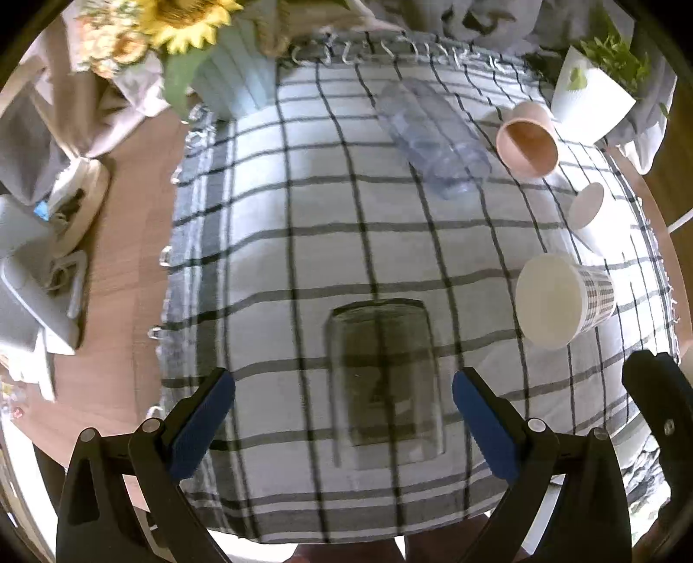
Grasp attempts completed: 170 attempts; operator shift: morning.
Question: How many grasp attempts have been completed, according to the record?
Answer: 170 attempts

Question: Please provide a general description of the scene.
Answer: A table is covered with a black and white checked cloth, on which several cups and clear containers have been placed. Flowers and a potted plant stand towards the back, near some draped fabric. Two dark gripper fingers with blue pads reach in from the bottom of the view.

Question: Find the distance between the checked cloth at (303, 225) and the camera.
Answer: Around 216 mm

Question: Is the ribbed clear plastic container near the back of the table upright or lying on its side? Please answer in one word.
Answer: Lying

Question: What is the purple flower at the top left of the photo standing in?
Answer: The large flower is yellow, not purple; it is in a grey ribbed pot.

